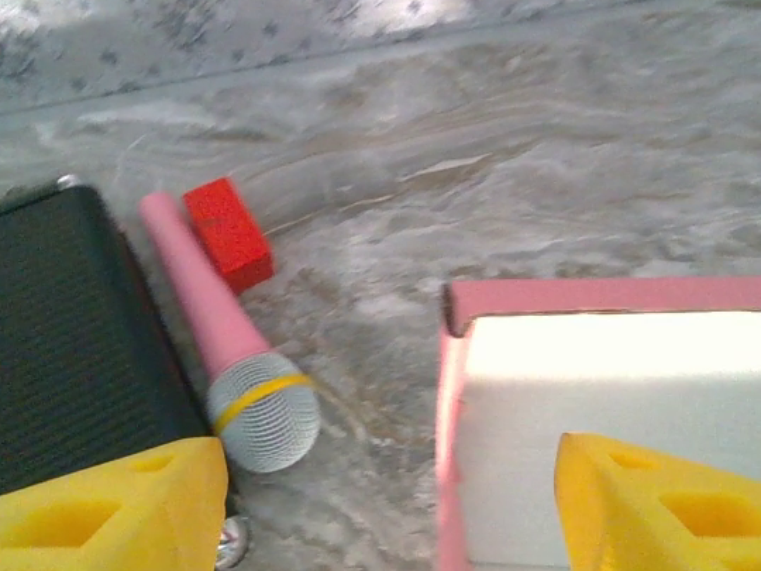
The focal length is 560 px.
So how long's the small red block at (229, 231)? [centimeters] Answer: About 6.5 cm, I think.
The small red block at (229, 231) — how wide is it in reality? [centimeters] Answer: It measures about 3.2 cm.
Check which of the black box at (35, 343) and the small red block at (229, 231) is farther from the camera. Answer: The small red block is deeper.
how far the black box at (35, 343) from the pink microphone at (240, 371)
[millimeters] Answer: It comes to 88 mm.
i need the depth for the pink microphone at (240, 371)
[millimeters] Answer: Estimated at 258 mm.
